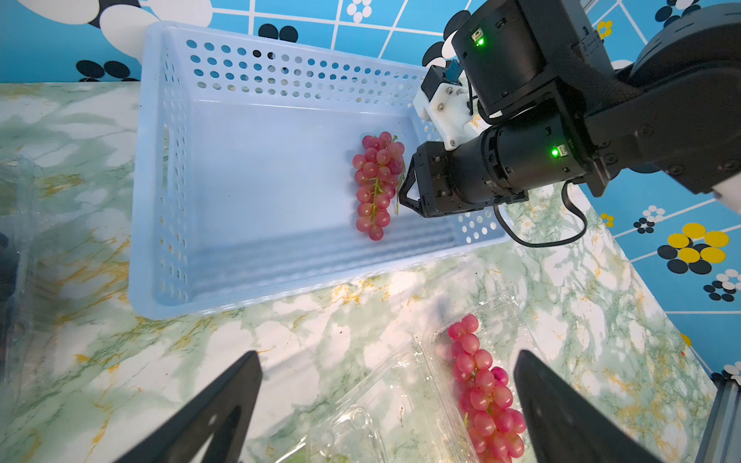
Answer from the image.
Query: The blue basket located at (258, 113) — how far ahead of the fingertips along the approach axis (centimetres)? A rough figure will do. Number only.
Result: 29
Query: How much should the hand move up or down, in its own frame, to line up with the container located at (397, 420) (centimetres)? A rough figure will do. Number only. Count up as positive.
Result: -20
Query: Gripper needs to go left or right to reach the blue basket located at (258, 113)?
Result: left
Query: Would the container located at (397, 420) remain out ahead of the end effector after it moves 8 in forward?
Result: no
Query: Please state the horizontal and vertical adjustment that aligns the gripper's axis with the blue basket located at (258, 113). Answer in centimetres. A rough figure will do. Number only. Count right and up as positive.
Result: -16, 5
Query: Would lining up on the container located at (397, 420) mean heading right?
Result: yes
